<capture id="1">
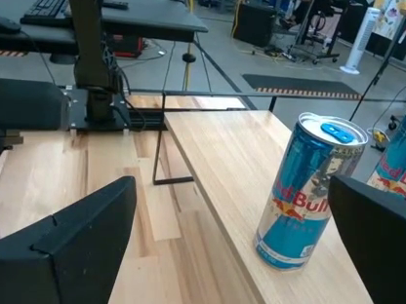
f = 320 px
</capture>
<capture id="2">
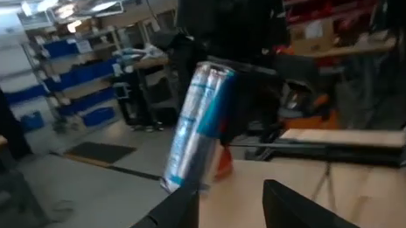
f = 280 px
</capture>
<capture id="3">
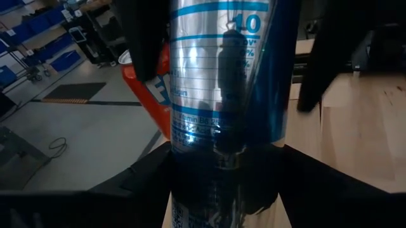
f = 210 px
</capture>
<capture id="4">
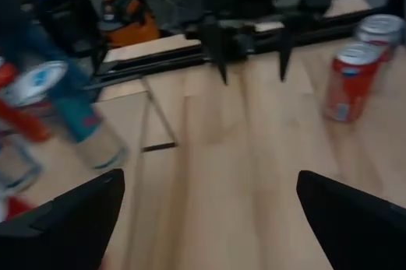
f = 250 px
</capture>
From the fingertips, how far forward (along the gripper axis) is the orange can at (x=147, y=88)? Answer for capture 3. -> 11.6cm
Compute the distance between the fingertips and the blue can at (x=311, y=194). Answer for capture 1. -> 14.9cm
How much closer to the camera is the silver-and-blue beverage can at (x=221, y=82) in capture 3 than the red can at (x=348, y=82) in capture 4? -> 31.0cm
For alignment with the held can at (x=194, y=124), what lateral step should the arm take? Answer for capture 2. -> 2.3cm to the left
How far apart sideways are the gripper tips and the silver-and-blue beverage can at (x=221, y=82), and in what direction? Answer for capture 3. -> 0.4cm to the left
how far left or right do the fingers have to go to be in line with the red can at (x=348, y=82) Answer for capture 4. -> 22.9cm to the right
